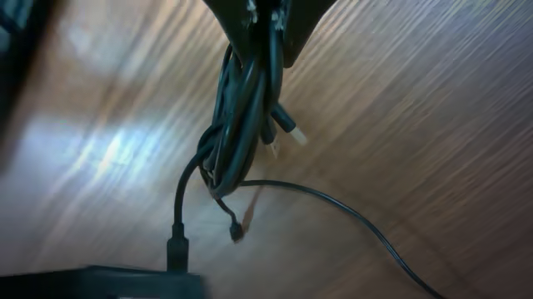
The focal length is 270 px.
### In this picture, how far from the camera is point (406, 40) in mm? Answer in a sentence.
That's 175mm.

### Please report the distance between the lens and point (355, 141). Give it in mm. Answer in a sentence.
Point (355, 141) sits about 195mm away.

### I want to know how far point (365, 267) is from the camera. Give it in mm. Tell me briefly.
About 210mm from the camera.

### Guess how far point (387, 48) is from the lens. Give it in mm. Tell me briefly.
Approximately 179mm.

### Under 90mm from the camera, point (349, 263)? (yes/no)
no

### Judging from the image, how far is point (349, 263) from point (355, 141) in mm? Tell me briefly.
Looks like 98mm.

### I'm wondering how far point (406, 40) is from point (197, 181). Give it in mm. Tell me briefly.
Estimated: 192mm.

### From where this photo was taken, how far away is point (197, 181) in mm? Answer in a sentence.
It's about 239mm away.

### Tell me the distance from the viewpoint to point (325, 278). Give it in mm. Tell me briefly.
About 221mm.

